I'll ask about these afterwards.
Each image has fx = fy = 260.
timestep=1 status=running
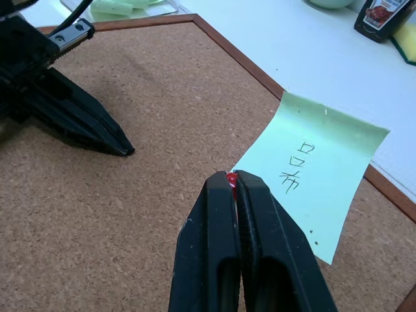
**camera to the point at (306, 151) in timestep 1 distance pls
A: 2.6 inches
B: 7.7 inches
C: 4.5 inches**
B: 7.7 inches

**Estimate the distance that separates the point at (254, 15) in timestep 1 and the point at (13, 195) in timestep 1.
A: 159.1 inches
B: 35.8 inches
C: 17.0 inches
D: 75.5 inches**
C: 17.0 inches

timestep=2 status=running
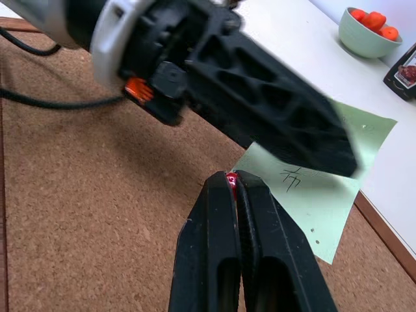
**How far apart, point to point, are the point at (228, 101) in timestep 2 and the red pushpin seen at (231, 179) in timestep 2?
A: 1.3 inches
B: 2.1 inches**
A: 1.3 inches

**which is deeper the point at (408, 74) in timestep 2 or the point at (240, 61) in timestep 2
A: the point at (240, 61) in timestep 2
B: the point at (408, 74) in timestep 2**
B: the point at (408, 74) in timestep 2

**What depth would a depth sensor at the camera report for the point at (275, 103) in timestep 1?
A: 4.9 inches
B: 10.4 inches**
B: 10.4 inches

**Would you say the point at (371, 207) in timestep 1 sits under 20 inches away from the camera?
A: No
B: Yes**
B: Yes

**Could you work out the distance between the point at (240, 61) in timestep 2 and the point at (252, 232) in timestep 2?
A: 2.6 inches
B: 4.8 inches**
A: 2.6 inches

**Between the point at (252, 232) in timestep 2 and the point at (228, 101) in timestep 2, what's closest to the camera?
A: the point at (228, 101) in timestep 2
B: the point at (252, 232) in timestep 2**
B: the point at (252, 232) in timestep 2

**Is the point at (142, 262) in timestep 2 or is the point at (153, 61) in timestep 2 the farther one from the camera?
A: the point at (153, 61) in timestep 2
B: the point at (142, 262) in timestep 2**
B: the point at (142, 262) in timestep 2

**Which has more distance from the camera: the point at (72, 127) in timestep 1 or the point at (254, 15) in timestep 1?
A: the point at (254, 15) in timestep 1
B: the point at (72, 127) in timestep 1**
A: the point at (254, 15) in timestep 1

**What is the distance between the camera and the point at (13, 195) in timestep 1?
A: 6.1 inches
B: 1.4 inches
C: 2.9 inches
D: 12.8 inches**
A: 6.1 inches

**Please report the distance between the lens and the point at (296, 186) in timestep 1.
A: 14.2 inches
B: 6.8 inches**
B: 6.8 inches

